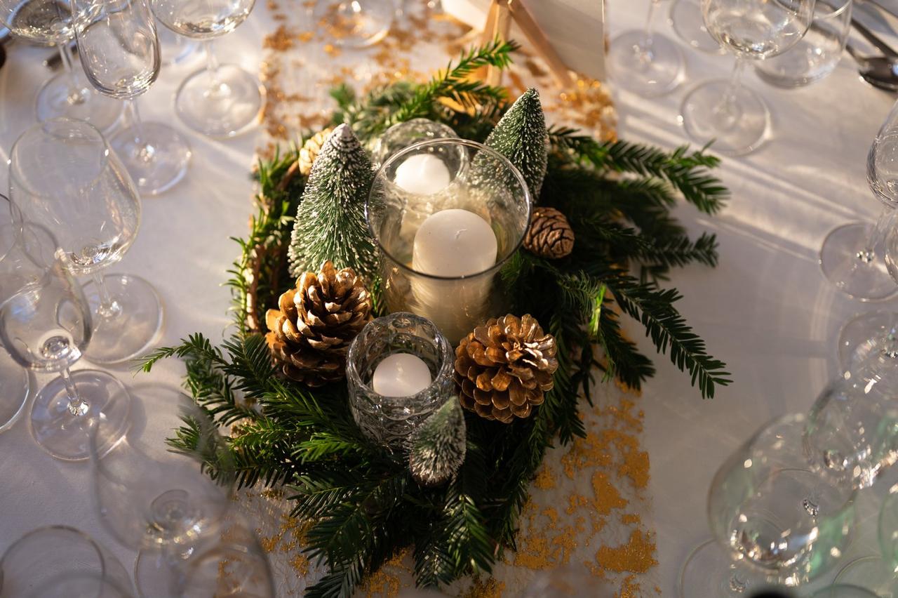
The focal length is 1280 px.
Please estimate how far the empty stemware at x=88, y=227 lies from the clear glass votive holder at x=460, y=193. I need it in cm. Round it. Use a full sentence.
The segment joining the empty stemware at x=88, y=227 and the clear glass votive holder at x=460, y=193 has a length of 25 centimeters.
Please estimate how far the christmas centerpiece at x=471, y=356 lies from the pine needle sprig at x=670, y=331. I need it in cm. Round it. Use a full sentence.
The segment joining the christmas centerpiece at x=471, y=356 and the pine needle sprig at x=670, y=331 has a length of 15 centimeters.
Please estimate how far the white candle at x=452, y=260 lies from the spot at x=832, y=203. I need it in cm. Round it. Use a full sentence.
The segment joining the white candle at x=452, y=260 and the spot at x=832, y=203 has a length of 38 centimeters.
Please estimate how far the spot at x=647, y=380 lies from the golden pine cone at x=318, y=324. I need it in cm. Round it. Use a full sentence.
The segment joining the spot at x=647, y=380 and the golden pine cone at x=318, y=324 has a length of 25 centimeters.
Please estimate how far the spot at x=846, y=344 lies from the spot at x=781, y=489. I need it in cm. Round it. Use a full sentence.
The segment joining the spot at x=846, y=344 and the spot at x=781, y=489 has a length of 22 centimeters.
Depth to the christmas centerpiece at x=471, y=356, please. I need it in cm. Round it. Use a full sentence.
The range from the camera to the christmas centerpiece at x=471, y=356 is 83 centimeters.
